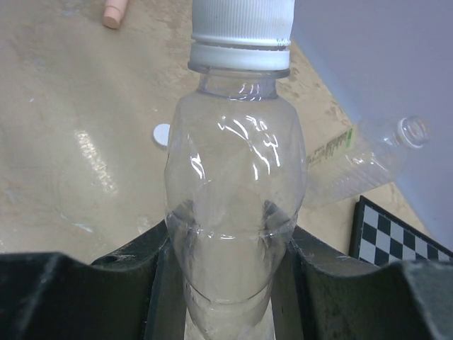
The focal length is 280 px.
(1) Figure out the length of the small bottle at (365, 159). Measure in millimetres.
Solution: 171 mm
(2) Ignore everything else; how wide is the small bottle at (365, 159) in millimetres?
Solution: 91 mm
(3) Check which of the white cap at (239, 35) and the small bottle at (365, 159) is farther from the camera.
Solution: The small bottle
